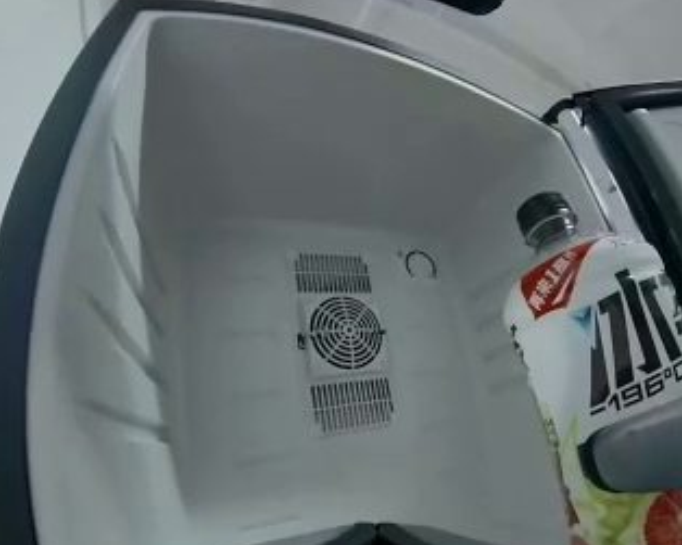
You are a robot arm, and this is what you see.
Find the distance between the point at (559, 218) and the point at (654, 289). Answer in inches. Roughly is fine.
3 inches
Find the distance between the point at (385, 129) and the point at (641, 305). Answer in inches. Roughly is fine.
10 inches
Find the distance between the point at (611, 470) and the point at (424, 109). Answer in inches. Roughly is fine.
12 inches
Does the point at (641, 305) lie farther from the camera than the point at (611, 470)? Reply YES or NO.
YES
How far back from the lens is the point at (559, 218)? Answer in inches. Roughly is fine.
Approximately 6 inches.
